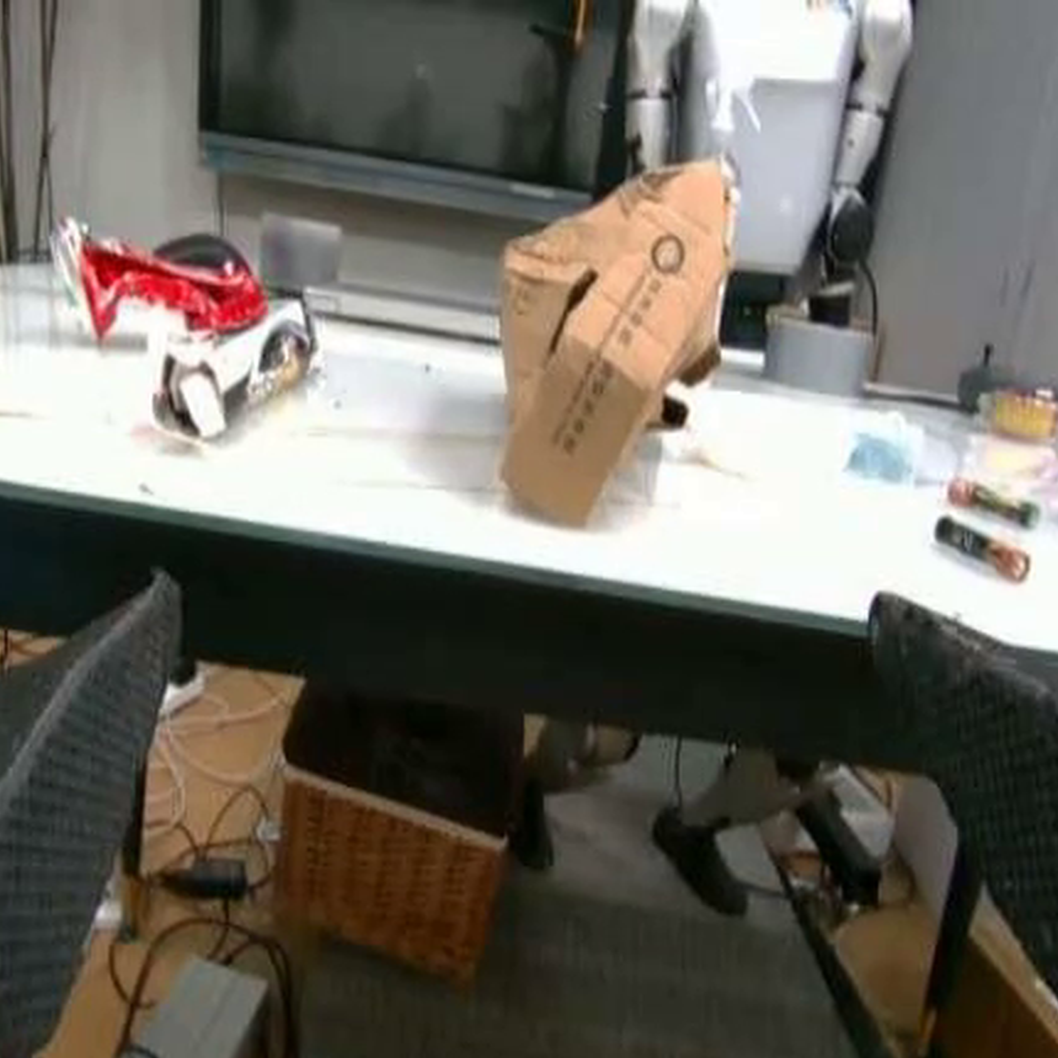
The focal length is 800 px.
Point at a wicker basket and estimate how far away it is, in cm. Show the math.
Position in the image: (399, 879)
Endpoints: (280, 842), (490, 912)
Apparent size = sqrt((490 - 280)^2 + (912 - 842)^2) = 221 px
Real size: about 29.3 cm
Depth = focal length * real size / apparent size = 800 * 29.3 / 221 = 106.1 cm
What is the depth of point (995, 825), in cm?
9.8
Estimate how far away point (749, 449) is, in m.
0.471
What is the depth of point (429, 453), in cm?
35.8
